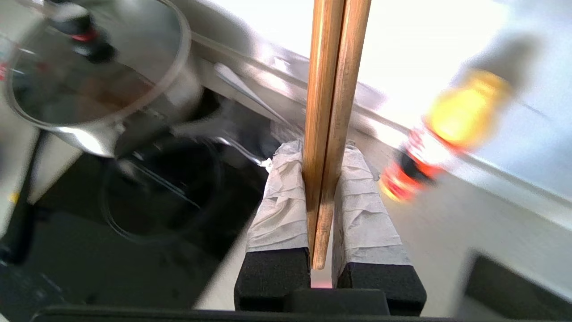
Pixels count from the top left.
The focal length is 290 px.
Quick one: depth of the point at (435, 57)? -> approx. 319 mm
Distance of the point at (527, 240) from the lens? -> approx. 396 mm
What's the camera's distance to the point at (107, 136)? -> approx. 362 mm
If I'm looking through this camera, how far away is the point at (263, 69)? -> approx. 472 mm
